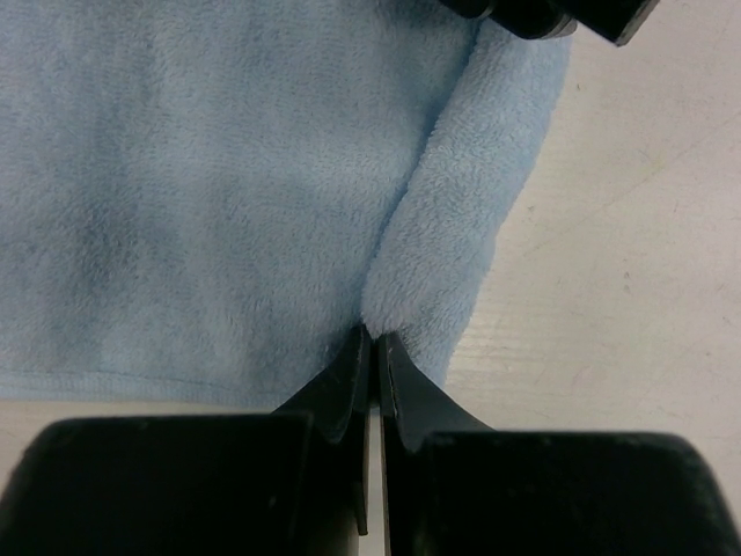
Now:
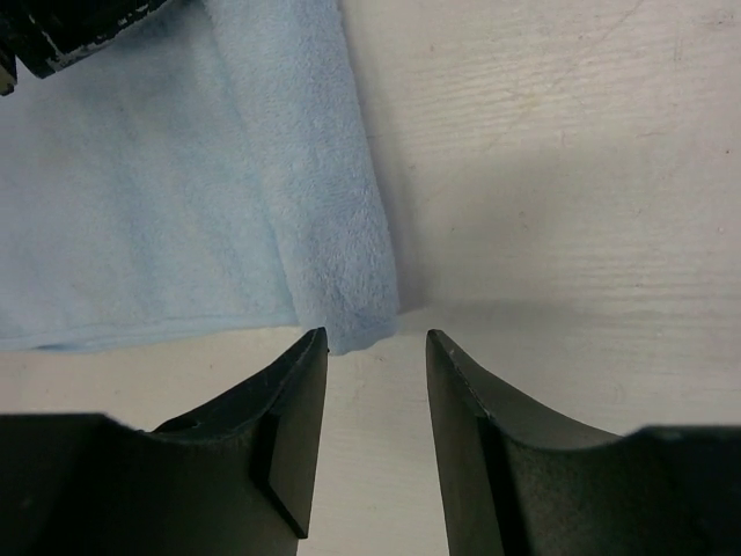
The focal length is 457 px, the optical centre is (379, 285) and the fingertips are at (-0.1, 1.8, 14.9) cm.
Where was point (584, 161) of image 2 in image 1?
[687, 232]
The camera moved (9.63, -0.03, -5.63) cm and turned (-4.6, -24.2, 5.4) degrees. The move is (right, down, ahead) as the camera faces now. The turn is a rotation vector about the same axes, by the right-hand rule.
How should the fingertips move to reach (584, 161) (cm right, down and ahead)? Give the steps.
In image 1: (687, 232)
Lens distortion: small
With the camera's turn undone = (687, 232) rotated by (4.6, 24.2, -5.4) degrees = (1114, 93)
Disparity in x = 1114 − 584 = 530 px
Pixels from centre = 1114 − 379 = 735 px
Depth = (focal length × move right − pixels from centre × move ahead) / disparity = (457 × 9.63 − 735 × (-5.63)) / 530 = (4400.91 − (-4138.05)) / 530 = 8538.96 / 530 = 16.1 cm
Right of the camera = (x − centre x) × depth / focal length = (584 − 379) × 16.1 / 457 = 7.2 cm
Down from the camera = (y − centre y) × depth / focal length = (161 − 285) × 16.1 / 457 = -4.4 cm
From the fingertips = (right, down, depth) − fingertips = (7.2, -4.4, 16.1) − (-0.1, 1.8, 14.9) = (7.3, -6.2, 1.2) cm
Between the fingers? no
